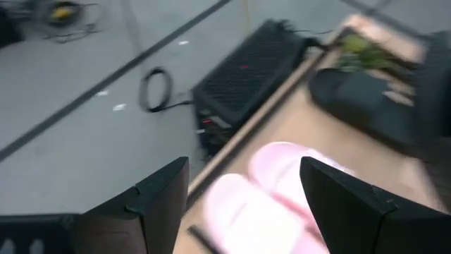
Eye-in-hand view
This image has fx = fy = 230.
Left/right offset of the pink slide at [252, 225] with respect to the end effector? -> right 2.0 cm
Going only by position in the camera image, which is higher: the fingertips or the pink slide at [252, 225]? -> the fingertips
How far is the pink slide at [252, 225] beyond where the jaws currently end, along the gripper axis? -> around 12.0 cm
